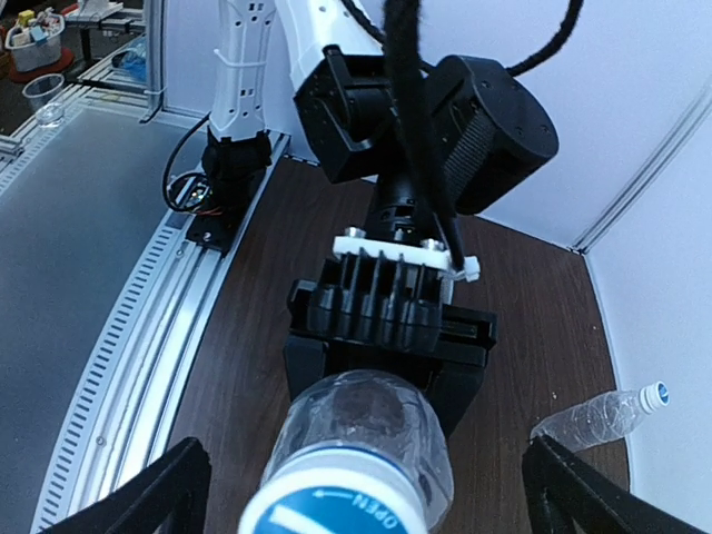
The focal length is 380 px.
**Suppose the robot wants the bottle at [606, 417] to leave its view as fast as possible. Should it rotate the camera right or left?**
left

**From the camera's own point of view, is the bottle at [606, 417] toward its left or right?**
right

